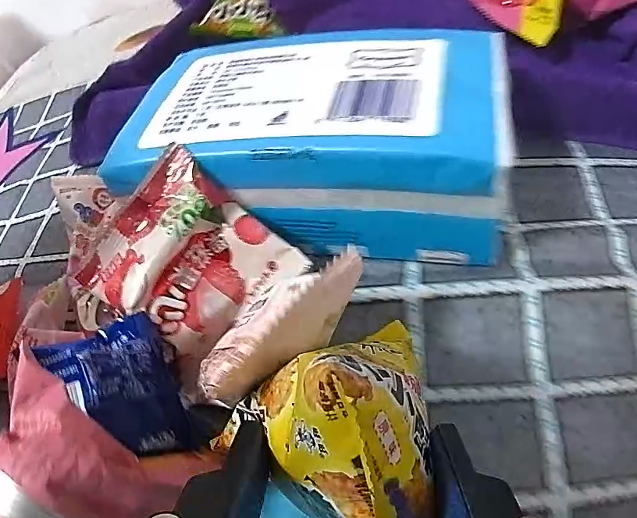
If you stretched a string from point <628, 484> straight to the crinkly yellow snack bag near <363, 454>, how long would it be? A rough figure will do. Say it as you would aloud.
Ninety-one millimetres
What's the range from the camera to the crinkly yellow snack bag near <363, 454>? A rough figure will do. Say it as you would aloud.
Ninety millimetres
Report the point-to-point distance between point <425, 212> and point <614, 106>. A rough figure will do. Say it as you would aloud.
One hundred twenty-one millimetres
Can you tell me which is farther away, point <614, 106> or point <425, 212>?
Point <614, 106>
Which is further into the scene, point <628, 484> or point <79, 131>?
Point <79, 131>
